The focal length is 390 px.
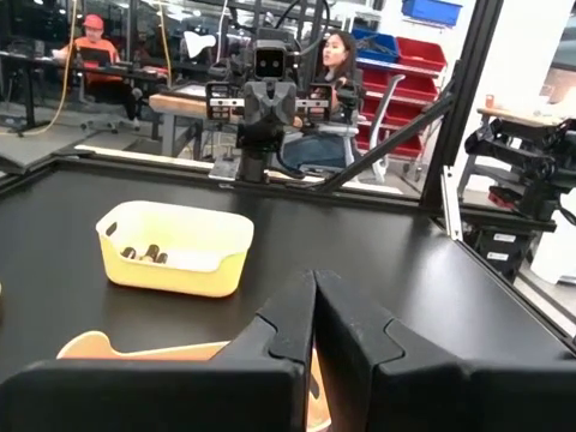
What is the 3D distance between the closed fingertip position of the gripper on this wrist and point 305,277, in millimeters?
14

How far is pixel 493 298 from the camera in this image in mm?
504

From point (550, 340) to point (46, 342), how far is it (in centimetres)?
50.5

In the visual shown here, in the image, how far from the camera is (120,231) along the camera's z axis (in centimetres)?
43.9

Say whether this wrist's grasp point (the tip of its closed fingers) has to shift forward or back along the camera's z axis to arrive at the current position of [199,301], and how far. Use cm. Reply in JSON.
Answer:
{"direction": "forward", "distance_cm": 29.3}

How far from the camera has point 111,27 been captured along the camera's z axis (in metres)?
3.321

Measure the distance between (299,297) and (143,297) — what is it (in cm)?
35.3

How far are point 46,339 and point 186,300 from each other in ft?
0.421

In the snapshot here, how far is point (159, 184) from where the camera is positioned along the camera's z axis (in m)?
0.711

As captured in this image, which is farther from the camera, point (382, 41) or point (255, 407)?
point (382, 41)

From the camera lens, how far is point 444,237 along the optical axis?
690 millimetres

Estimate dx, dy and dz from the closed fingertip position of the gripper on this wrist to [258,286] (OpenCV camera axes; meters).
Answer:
(-0.041, 0.060, 0.334)

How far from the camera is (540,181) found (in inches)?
30.46

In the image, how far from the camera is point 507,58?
2.898 meters

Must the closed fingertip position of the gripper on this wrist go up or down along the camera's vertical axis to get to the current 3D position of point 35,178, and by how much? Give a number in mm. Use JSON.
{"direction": "up", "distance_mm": 85}

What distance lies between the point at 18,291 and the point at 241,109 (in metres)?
0.365

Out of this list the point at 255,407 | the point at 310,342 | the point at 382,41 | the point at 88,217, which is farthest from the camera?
the point at 382,41

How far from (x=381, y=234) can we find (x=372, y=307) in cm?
59.5

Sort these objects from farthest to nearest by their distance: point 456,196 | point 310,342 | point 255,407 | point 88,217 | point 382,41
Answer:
point 382,41, point 456,196, point 88,217, point 310,342, point 255,407

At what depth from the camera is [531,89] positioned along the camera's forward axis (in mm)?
2934

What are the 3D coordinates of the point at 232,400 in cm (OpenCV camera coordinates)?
(-0.5, 1.7, 3.5)

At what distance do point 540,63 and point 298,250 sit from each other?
124.94 inches

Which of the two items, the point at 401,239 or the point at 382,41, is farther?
the point at 382,41

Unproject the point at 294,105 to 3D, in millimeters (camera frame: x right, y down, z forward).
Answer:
(9, -159, 560)

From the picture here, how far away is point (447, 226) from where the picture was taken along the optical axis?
706mm

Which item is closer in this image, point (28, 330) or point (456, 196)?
point (28, 330)

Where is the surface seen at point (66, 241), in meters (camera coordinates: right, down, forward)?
(-0.274, 0.032, 0.470)
